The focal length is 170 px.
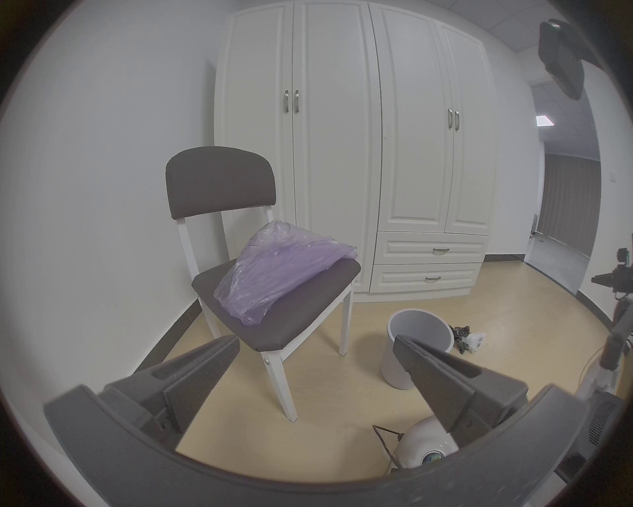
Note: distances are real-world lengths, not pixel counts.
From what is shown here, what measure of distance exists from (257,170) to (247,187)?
8.0 cm

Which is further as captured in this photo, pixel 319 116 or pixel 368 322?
pixel 368 322

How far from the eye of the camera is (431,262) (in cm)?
86.6

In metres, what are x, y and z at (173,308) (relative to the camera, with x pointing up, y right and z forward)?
(-0.275, -0.727, 0.691)

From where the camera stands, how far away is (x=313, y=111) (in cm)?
61.2

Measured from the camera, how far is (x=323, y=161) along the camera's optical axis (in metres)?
0.70

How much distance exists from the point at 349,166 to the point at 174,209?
2.233ft

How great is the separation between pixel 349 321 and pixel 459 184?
0.88m

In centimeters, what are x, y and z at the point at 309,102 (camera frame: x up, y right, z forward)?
(66.7, -3.0, 59.6)

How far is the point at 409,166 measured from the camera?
686mm

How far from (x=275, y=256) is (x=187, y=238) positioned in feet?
0.95

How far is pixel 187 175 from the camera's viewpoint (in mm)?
365

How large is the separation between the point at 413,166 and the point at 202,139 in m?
1.18

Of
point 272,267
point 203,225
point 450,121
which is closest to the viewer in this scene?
point 272,267

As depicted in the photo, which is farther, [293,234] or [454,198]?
[454,198]

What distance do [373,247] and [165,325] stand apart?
111.4 centimetres

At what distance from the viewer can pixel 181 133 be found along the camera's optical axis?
0.62 meters

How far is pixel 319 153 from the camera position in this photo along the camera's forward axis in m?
0.69

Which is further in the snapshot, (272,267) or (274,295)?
(272,267)

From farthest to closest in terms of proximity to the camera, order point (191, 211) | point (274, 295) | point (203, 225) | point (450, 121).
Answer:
point (203, 225)
point (450, 121)
point (191, 211)
point (274, 295)

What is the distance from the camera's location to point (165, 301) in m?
0.64

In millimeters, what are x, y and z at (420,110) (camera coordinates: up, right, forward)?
(677, 491, 572)

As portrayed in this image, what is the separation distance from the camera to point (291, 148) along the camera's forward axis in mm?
682
